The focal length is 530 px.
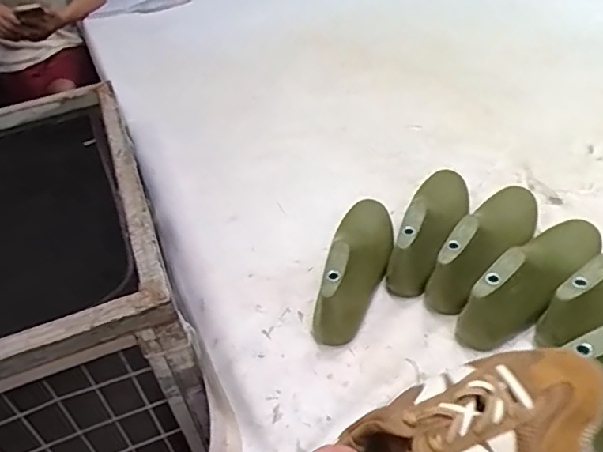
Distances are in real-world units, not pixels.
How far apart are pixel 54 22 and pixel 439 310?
1357 mm

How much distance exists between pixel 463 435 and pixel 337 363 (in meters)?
0.257

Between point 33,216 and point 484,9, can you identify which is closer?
point 33,216

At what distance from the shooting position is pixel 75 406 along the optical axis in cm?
65.0

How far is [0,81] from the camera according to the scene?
62.68 inches

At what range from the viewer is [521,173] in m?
0.860

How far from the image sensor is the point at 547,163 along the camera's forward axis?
0.875 m

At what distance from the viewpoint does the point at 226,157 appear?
940 millimetres

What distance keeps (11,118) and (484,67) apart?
0.971 meters

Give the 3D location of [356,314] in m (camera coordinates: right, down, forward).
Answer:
(0.067, 0.107, 0.649)

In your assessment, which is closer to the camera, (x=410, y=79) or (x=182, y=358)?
(x=182, y=358)

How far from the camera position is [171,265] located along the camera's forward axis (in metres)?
0.808

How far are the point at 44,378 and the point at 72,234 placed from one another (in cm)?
77.3

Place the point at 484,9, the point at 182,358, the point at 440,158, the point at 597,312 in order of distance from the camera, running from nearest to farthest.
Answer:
the point at 597,312, the point at 182,358, the point at 440,158, the point at 484,9

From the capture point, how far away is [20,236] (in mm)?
1259

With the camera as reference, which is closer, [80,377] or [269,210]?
[80,377]

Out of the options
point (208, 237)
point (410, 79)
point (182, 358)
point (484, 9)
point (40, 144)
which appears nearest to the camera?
point (182, 358)

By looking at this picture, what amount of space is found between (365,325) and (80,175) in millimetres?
764

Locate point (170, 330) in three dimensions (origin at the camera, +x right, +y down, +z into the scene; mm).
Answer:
(-151, 121, 611)

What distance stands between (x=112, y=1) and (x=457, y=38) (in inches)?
39.25

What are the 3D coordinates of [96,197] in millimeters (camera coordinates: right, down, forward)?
(-474, -65, 1224)

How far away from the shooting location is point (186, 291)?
747mm

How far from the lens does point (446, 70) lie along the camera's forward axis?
3.847 feet
